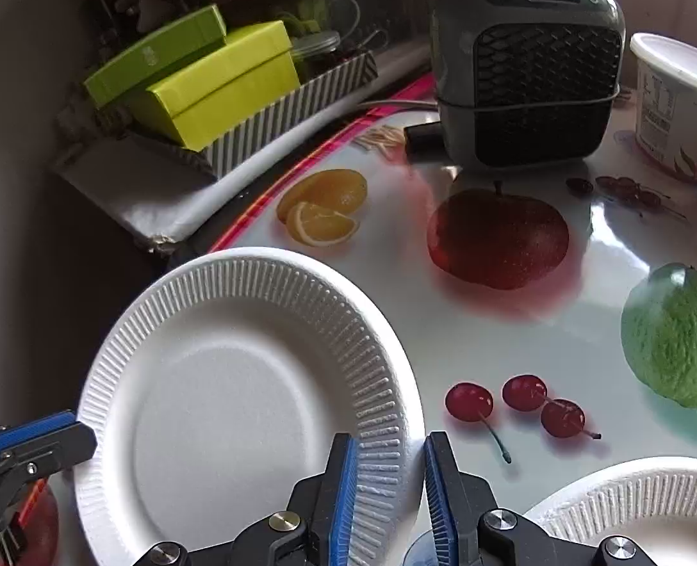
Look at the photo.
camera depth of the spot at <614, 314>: 6.5 inches
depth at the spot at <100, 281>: 36.2 inches
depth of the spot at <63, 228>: 31.1 inches
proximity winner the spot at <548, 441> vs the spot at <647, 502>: the spot at <647, 502>
